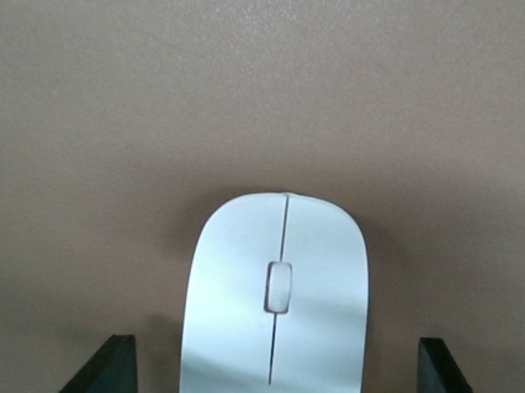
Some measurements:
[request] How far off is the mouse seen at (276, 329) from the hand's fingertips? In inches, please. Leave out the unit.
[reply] 0.7
